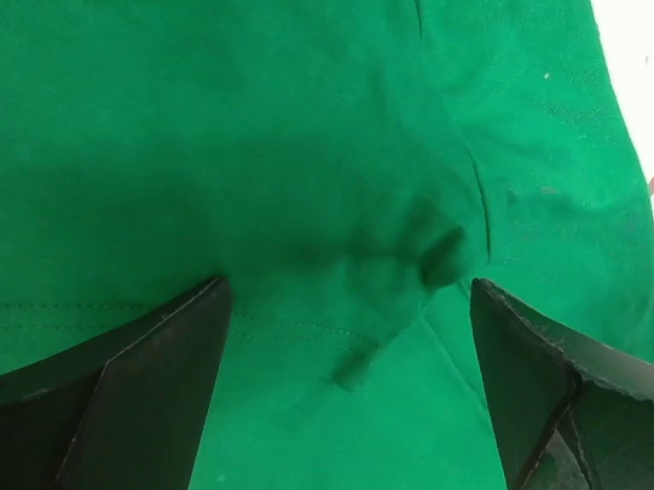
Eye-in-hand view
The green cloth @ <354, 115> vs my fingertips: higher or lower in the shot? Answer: higher
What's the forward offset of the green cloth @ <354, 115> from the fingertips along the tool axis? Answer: 1.5 inches
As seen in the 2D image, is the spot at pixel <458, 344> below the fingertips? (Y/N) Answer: Y
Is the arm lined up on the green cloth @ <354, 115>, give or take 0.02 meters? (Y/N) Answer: N
